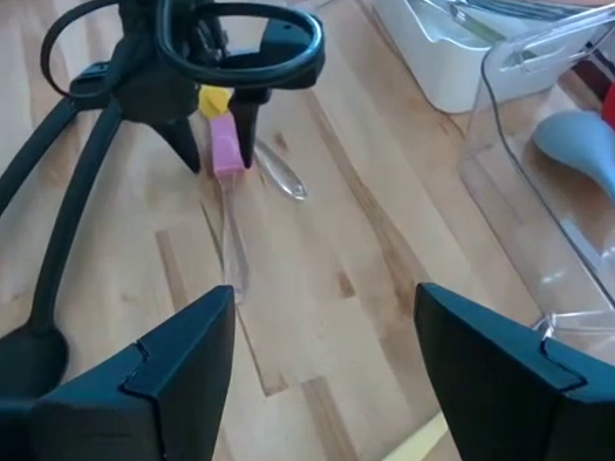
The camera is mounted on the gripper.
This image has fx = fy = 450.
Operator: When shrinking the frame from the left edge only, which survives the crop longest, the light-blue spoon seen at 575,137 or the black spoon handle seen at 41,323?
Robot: the light-blue spoon
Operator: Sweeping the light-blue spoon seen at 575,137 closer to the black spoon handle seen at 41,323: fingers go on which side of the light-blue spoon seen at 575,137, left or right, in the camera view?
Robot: right
